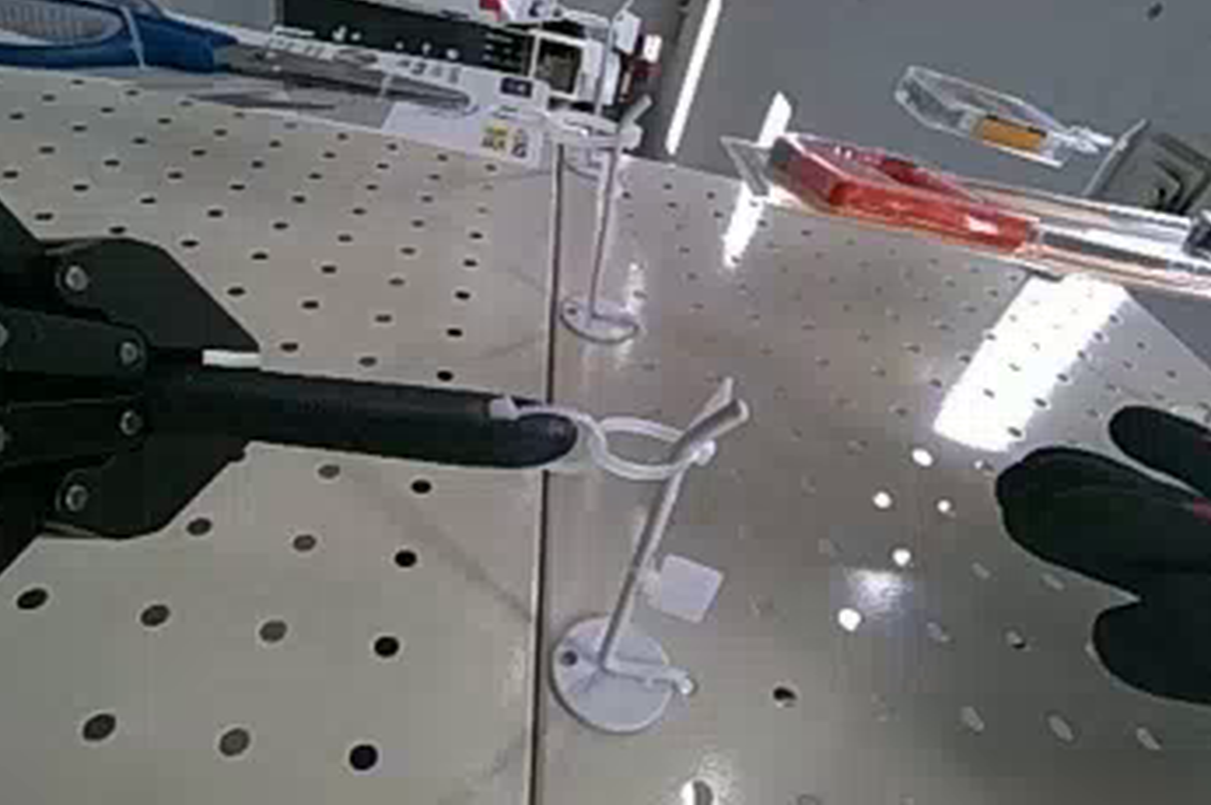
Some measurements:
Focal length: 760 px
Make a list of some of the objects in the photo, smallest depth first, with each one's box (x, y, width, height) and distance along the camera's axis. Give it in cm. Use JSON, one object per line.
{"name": "white plastic display hook", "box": [550, 382, 199, 353], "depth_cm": 20.2}
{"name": "red plastic package", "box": [770, 133, 266, 119], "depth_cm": 27.8}
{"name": "white plastic display hook", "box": [560, 98, 91, 245], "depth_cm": 33.7}
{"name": "clear plastic package", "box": [896, 66, 217, 102], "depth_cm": 42.7}

